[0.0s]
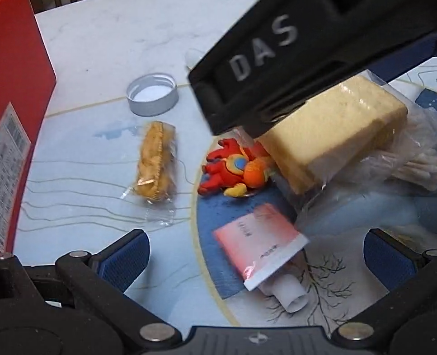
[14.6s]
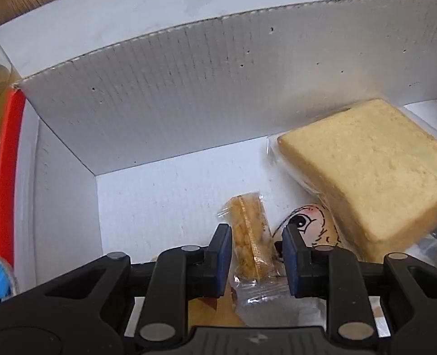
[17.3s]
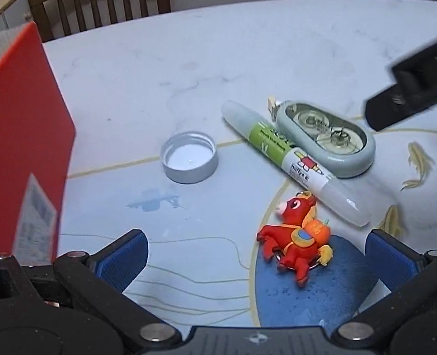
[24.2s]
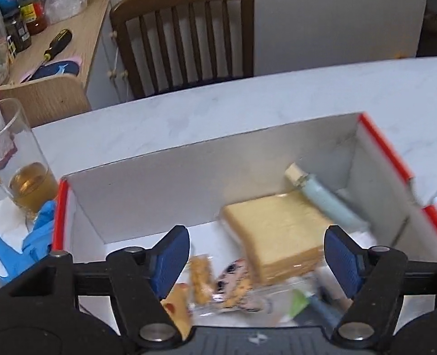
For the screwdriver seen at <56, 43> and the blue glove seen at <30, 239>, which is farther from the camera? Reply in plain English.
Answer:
The screwdriver, I'd say.
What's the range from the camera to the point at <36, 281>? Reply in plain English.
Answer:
8.3 cm.
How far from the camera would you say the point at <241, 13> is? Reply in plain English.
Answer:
Its depth is about 97.8 cm.
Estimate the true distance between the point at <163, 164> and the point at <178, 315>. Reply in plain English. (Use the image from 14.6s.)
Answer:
That's roughly 17.2 cm.
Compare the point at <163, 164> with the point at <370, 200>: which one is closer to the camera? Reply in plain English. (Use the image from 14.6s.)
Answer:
That would be the point at <370, 200>.
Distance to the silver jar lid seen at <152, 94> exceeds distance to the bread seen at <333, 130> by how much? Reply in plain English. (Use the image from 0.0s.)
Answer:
It's 9.8 cm deeper.
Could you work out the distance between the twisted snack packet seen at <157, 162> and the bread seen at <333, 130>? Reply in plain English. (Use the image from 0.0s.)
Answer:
Approximately 9.7 cm.
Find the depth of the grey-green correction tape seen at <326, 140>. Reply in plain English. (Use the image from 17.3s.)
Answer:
I'd estimate 22.5 cm.
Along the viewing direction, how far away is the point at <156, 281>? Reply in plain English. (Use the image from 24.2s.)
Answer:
Approximately 9.9 cm.
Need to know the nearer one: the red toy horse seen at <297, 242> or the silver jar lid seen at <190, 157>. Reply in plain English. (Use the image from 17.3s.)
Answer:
That would be the red toy horse.
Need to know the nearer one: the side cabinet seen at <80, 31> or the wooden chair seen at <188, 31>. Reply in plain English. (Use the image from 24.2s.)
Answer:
The side cabinet is closer.
